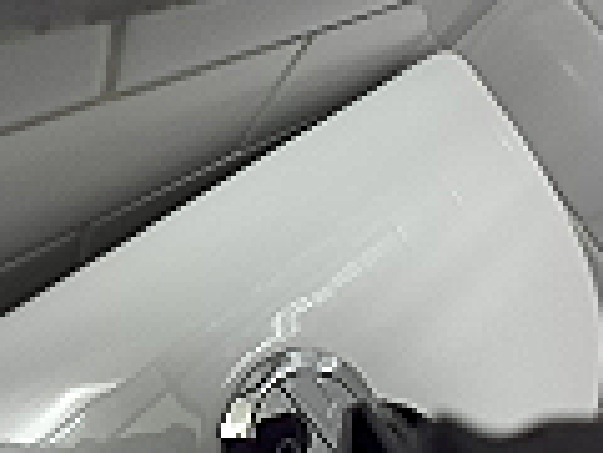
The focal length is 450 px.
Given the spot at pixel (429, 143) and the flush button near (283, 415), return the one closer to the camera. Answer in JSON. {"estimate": "flush button near (283, 415)"}
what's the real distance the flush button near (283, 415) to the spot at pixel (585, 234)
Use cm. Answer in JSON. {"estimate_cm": 28.7}
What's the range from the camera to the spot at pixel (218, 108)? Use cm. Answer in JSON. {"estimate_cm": 17.2}
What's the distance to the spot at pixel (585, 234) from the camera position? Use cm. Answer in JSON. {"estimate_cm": 33.6}
